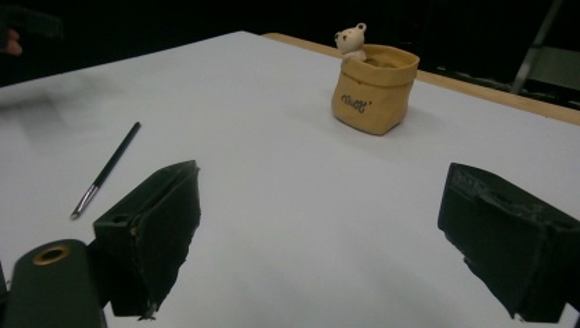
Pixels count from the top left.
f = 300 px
Checking: how far is the brush at (106, 168) from the spot at (365, 110)? (Unit: millimetres) Leave out the unit.
=> 265
Let me check the distance from the spot at (134, 131) to the spot at (238, 127). (Unit: millimetres) Leave out the unit.
=> 118
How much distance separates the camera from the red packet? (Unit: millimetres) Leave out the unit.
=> Red packet not visible.
Do you have the holder in sight?
=> Yes.
